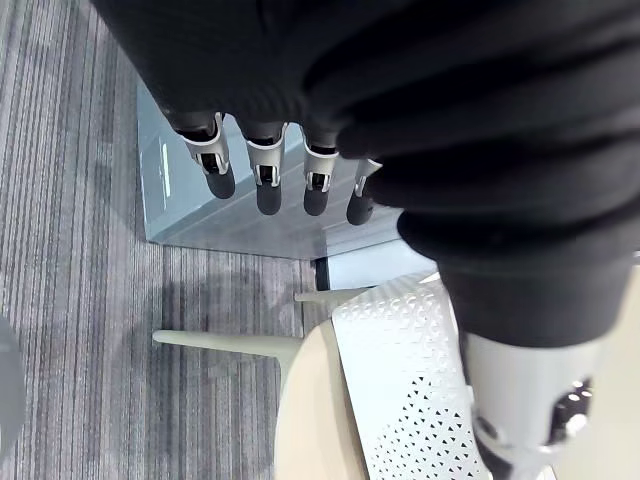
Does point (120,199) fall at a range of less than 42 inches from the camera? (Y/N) Y
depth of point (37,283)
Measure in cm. Looks like 46.1 centimetres.
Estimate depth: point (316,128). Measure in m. About 0.072 metres from the camera.
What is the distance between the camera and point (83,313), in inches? Roughly 19.4 inches from the viewpoint.
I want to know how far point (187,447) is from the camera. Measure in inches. I'd say 21.8 inches.
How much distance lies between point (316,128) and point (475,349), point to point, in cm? Around 6.5 centimetres.
